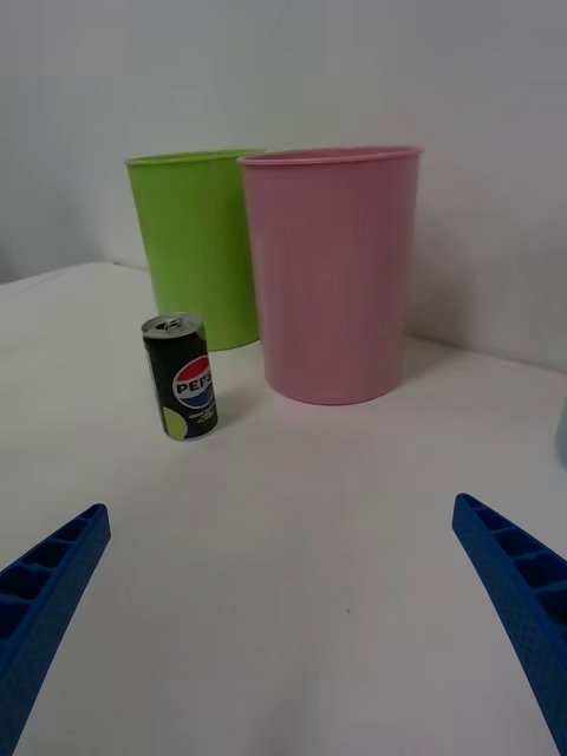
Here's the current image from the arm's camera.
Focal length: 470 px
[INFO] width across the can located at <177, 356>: 4.9 centimeters
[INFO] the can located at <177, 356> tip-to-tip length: 11.1 centimeters
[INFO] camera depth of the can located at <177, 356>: 37.8 centimeters
